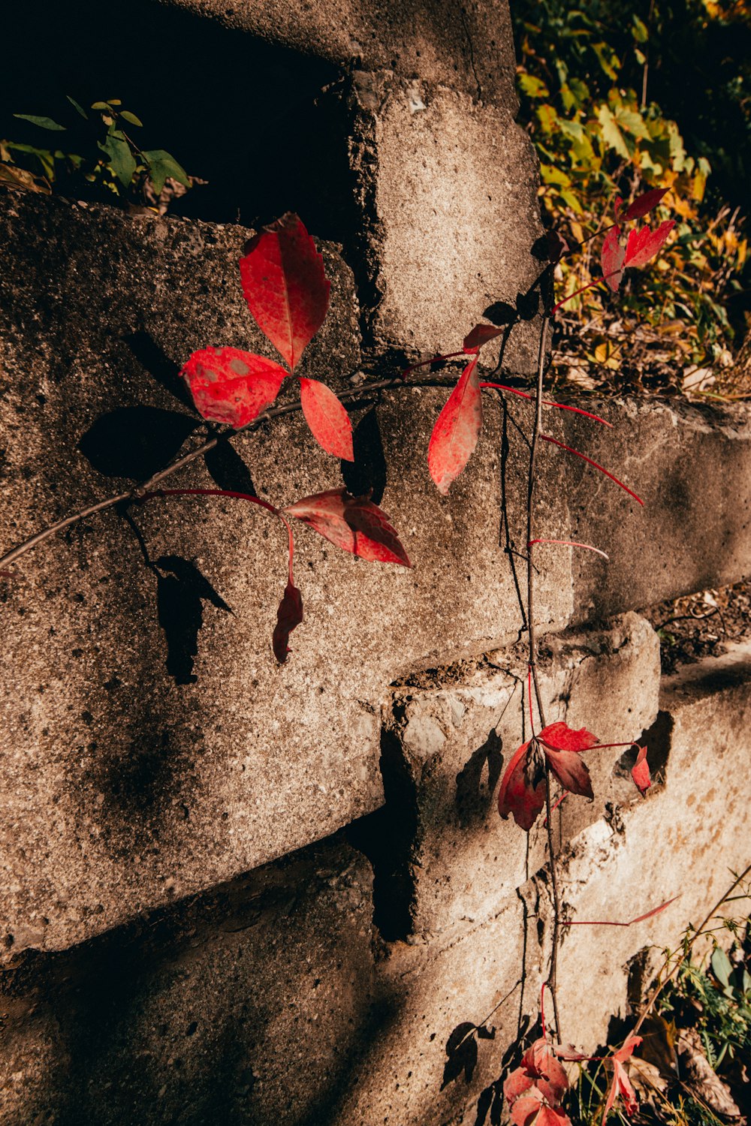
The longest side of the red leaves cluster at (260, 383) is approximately 19.9 centimetres.
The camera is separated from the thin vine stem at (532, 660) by 51.1 centimetres.
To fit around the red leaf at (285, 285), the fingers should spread 3.9 centimetres.
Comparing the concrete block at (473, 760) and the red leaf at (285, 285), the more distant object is the concrete block.
